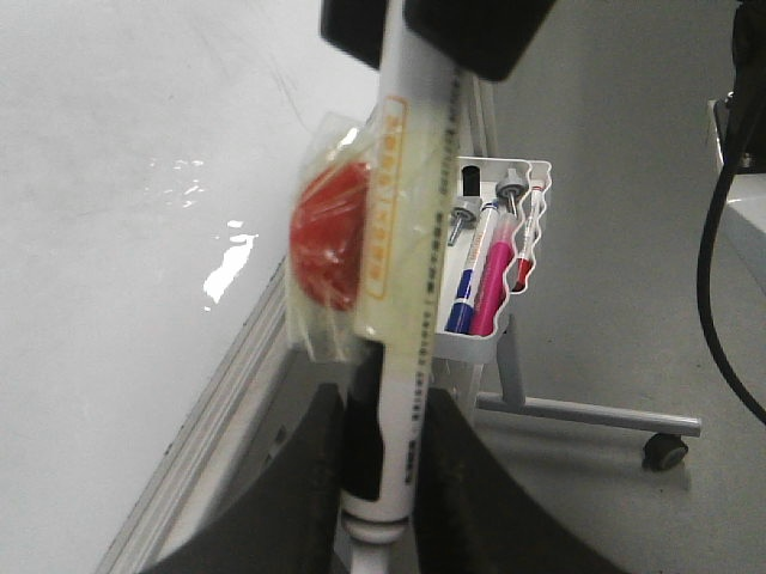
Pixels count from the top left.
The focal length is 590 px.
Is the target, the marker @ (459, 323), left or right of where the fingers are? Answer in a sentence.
To reach the marker @ (459, 323), the hand has to go right.
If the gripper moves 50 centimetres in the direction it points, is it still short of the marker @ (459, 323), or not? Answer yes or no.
No.
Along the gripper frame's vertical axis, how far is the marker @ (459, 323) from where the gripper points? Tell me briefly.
Move the gripper 10.6 centimetres down.
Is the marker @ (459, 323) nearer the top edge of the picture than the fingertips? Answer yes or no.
Yes.
